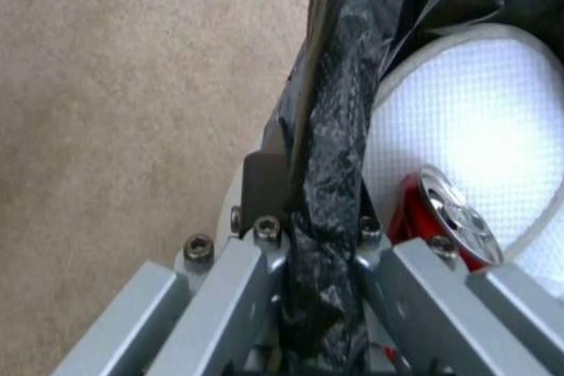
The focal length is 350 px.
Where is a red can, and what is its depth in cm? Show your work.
Pixel: (433, 209)
Opposite edges: (399, 200), (490, 231)
Size in pixels = sqrt((490 - 399)**2 + (231 - 200)**2) = 96 px
Actual size ~ 5.0 cm
Distance = focal length * actual size / size in pixels = 350 * 5.0 / 96 = 18.2 cm
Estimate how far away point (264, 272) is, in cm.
9.0
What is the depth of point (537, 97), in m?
0.190
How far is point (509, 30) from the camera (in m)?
0.185
